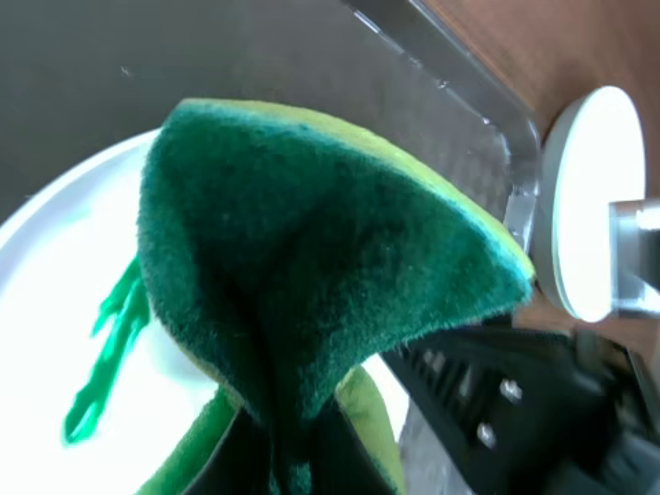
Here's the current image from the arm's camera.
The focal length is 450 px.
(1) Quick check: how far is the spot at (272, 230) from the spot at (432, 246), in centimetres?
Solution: 2.8cm
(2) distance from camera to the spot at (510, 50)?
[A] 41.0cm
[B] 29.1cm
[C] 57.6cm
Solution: B
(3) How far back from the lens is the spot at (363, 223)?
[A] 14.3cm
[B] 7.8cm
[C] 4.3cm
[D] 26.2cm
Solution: B
